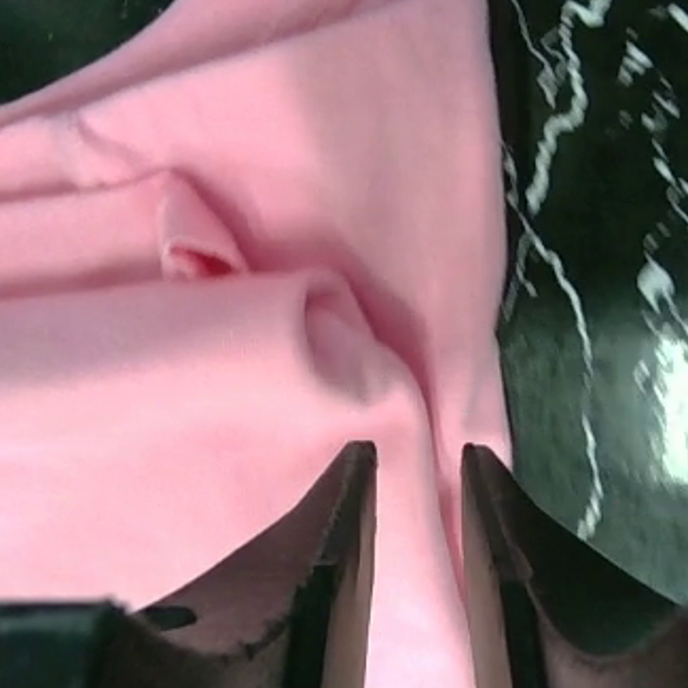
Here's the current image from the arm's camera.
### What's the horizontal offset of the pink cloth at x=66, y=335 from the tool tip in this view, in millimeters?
left 75 millimetres

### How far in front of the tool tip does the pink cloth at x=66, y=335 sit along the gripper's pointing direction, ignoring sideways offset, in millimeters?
37 millimetres

